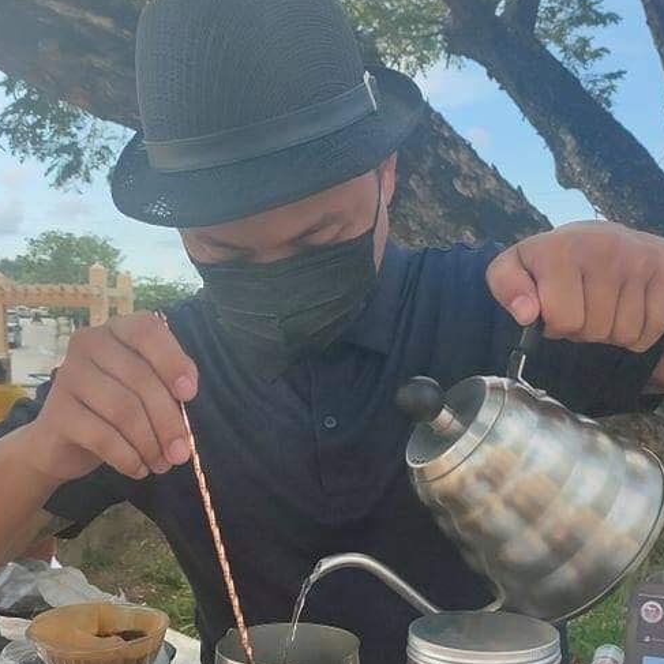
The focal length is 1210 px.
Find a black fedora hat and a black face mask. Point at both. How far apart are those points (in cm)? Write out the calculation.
Black fedora hat: pixel (252, 101), depth ≈ 91.1 cm
Black face mask: pixel (291, 300), depth ≈ 91.7 cm
Gap across the image ≈ 15.2 cm
Depth gap = 91.7 − 91.1 = 0.6 cm
Straight-line distance = √(gap across the image² + depth gap²) = √(15.2² + 0.6²) = 15.2 cm
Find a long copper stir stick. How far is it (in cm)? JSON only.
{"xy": [218, 540], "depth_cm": 74.2}
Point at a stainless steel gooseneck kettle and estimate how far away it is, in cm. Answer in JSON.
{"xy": [525, 494], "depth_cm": 70.9}
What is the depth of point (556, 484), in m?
0.71
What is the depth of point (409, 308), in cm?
105.2
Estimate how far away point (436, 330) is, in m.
1.05
